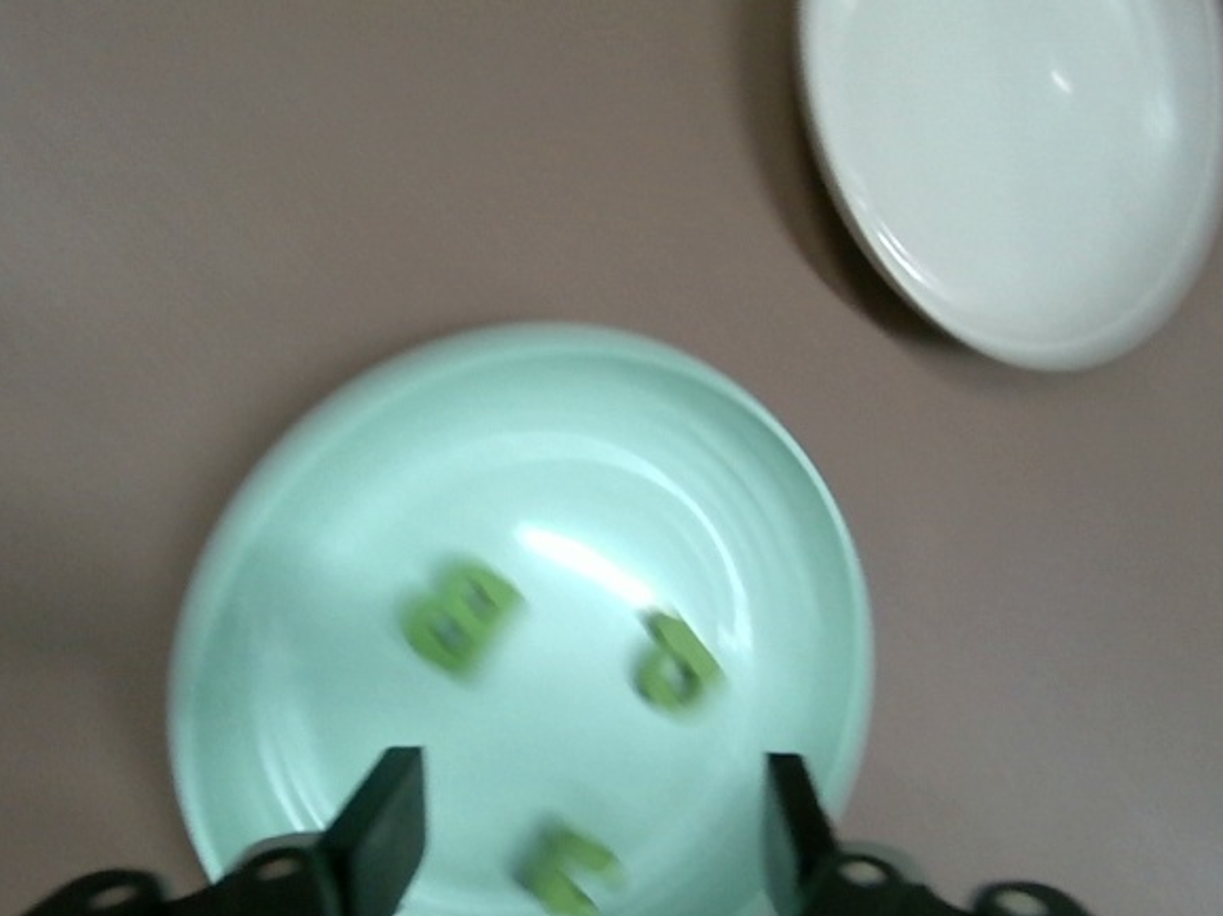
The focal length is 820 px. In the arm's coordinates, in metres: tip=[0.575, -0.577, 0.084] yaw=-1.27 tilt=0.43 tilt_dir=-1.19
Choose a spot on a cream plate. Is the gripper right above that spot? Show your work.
Cream plate: at (1020, 166)
Spot straight below the gripper: (494, 701)
Offset right in the picture ≈ 0.212 m
Offset up in the picture ≈ 0.179 m
Picture right, in the arm's axes = (cos(yaw), sin(yaw)) = (cos(-1.27), sin(-1.27)) = (0.296, -0.955)
Picture up, in the arm's axes = (-sin(yaw), cos(yaw)) = (0.955, 0.296)
Move = offset right × picture right + offset up × picture up = 0.212 × (0.296, -0.955) + 0.179 × (0.955, 0.296) = (0.234, -0.149) m
New position = tip + move = (0.575, -0.577) + (0.234, -0.149) = (0.809, -0.726) m
Length of the move = √(0.234² + (-0.149)²) = 0.277 m
Lined up (within 0.02 m)? 0.277 ≥ 0.02, so no
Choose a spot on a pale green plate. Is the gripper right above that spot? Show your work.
Pale green plate: at (301, 595)
Spot straight below the gripper: (494, 701)
Offset right in the picture ≈ -0.052 m
Offset up in the picture ≈ 0.036 m
Picture right, in the arm's axes = (cos(yaw), sin(yaw)) = (cos(-1.27), sin(-1.27)) = (0.296, -0.955)
Picture up, in the arm's axes = (-sin(yaw), cos(yaw)) = (0.955, 0.296)
Move = offset right × picture right + offset up × picture up = -0.052 × (0.296, -0.955) + 0.036 × (0.955, 0.296) = (0.019, 0.060) m
New position = tip + move = (0.575, -0.577) + (0.019, 0.060) = (0.594, -0.517) m
Length of the move = √(0.019² + 0.060²) = 0.063 m
Lined up (within 0.02 m)? 0.063 ≥ 0.02, so no
